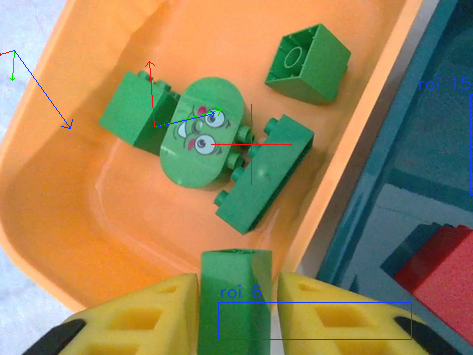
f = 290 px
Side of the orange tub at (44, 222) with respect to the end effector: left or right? left
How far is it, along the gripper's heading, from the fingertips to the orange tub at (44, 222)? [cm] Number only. 7.0
